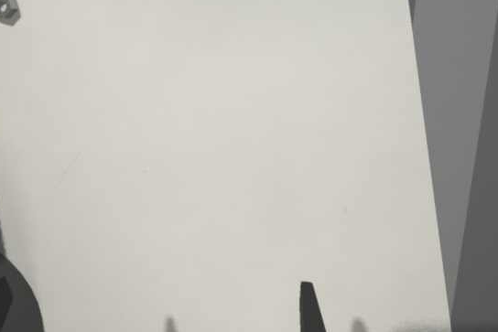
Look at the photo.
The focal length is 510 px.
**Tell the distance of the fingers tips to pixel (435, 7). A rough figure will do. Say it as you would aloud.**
thirteen centimetres

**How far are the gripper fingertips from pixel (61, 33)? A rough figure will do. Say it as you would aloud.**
twelve centimetres

